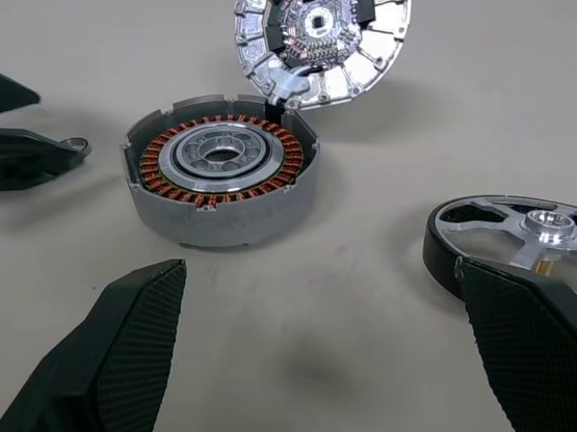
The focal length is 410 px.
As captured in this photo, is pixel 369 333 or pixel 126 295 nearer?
pixel 126 295

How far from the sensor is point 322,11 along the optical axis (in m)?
0.216

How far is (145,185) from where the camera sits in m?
0.183

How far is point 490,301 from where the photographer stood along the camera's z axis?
0.088 meters

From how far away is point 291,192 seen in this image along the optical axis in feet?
0.567

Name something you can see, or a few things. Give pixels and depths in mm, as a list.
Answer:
- housing (220, 176): 181 mm
- rotor (528, 237): 160 mm

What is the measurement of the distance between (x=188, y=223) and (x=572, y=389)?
0.136 metres

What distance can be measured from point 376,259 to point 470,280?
79 millimetres

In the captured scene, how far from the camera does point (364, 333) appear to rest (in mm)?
146

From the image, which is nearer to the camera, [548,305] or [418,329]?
[548,305]

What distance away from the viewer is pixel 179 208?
16.2 cm

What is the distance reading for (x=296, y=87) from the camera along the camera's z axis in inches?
8.56

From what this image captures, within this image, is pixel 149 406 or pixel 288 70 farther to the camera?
pixel 288 70

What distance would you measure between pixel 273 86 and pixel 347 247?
3.88 inches

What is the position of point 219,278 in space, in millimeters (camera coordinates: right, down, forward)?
(-29, 27, 168)

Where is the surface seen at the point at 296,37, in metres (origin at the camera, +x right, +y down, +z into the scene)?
(0.004, -0.096, 0.221)

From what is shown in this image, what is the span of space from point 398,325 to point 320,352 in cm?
3.1

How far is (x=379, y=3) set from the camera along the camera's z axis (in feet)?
0.671
